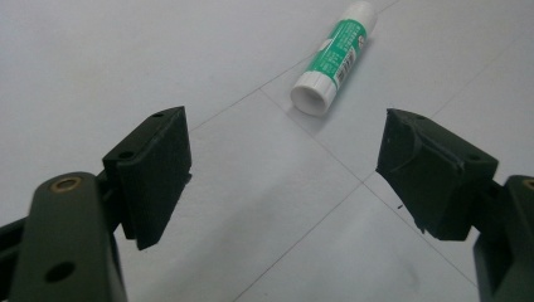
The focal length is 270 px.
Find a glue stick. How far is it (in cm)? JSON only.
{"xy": [335, 57], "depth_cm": 16.9}
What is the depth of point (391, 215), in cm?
14.5
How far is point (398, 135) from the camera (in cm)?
9.6
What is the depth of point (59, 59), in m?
0.20
